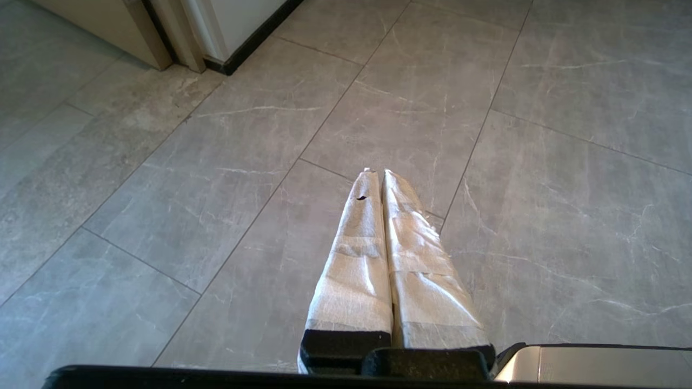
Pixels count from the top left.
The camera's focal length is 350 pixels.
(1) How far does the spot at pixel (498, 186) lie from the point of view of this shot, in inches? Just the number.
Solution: 35
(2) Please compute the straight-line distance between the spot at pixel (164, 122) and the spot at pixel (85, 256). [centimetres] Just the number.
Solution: 42
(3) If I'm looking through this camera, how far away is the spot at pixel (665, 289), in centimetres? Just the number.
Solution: 76
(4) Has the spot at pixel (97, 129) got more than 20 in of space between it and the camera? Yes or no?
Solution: yes
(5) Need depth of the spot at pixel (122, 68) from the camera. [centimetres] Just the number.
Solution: 113
